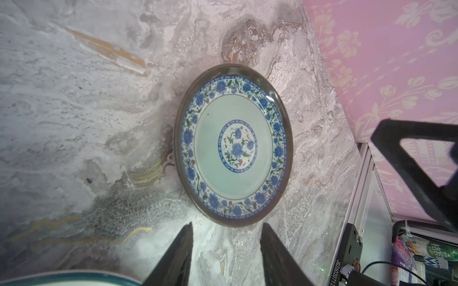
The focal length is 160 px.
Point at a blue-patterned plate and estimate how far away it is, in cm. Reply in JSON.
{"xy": [232, 140], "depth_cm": 17.6}
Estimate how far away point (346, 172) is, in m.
0.338
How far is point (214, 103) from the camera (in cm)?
16.3
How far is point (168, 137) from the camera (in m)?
0.138
